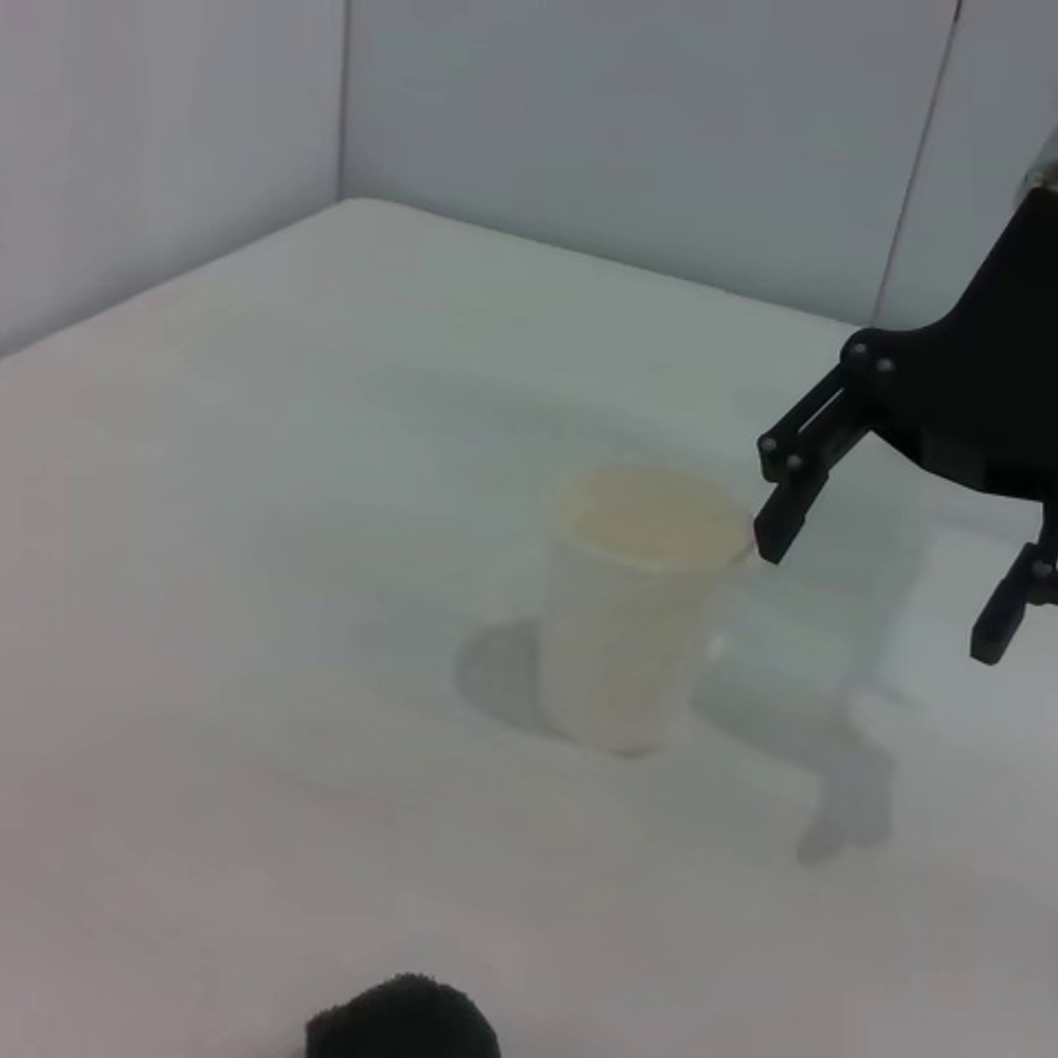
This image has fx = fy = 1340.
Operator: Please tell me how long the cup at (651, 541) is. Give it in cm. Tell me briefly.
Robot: End to end, the cup at (651, 541) spans about 10.0 cm.
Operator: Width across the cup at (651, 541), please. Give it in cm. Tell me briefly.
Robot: A gripper closing on the cup at (651, 541) needs an opening of about 5.6 cm.
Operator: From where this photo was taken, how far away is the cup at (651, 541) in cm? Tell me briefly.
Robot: In camera coordinates, the cup at (651, 541) has a depth of 47.6 cm.
